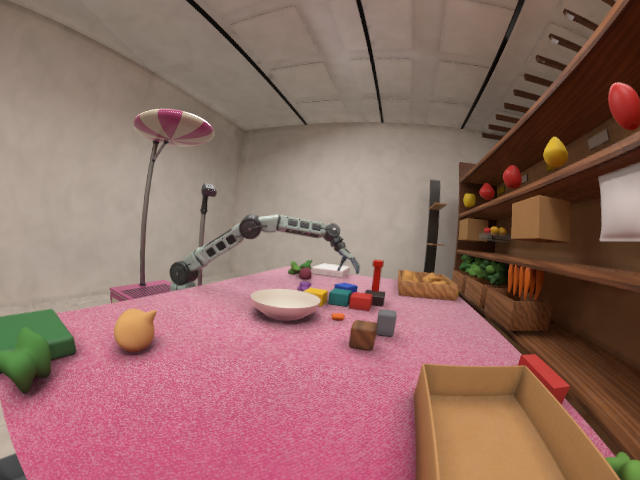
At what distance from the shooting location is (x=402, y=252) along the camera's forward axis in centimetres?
451.3

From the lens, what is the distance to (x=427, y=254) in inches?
154.83

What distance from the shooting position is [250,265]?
5463 millimetres

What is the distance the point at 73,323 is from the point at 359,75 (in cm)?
397.4

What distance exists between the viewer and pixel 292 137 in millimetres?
5180

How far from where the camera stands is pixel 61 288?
1.88 metres

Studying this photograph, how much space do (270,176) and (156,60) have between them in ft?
11.22

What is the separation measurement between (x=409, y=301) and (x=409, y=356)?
2.174ft

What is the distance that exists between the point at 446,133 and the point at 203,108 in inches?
191.69

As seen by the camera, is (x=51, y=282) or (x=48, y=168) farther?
(x=51, y=282)

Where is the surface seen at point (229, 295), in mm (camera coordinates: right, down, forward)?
(-409, 251, 1053)

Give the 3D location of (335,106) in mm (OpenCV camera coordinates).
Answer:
(288, -2476, 4151)

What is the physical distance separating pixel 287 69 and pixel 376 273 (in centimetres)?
336.9

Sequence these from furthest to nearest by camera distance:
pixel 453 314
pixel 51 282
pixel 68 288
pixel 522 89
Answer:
pixel 522 89 → pixel 68 288 → pixel 51 282 → pixel 453 314

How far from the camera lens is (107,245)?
2610mm

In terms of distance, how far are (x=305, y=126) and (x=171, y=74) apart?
3037 millimetres

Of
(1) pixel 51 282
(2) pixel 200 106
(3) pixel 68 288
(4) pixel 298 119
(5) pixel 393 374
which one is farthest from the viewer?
(4) pixel 298 119

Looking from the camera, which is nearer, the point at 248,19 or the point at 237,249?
the point at 248,19

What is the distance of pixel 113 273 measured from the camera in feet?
8.93

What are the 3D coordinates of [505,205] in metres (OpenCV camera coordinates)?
(1.756, -0.326, 1.881)

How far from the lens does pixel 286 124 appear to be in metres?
5.16

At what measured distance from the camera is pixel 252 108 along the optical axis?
438.4 centimetres

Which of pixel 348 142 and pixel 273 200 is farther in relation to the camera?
pixel 273 200
